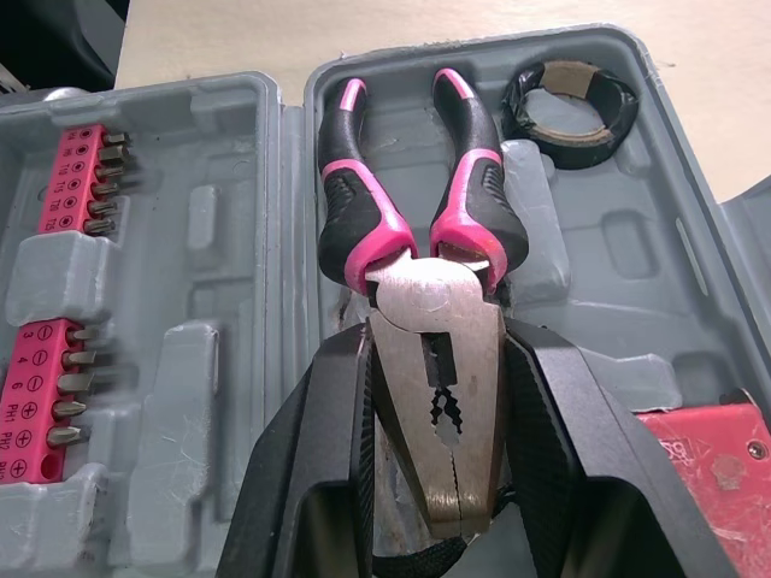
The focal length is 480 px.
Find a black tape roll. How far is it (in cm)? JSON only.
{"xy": [576, 78], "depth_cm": 17.4}
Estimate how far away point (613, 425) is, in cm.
6.3
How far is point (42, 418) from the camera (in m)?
0.133
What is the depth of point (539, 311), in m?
0.147
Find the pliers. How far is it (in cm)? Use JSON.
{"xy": [437, 331], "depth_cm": 8.8}
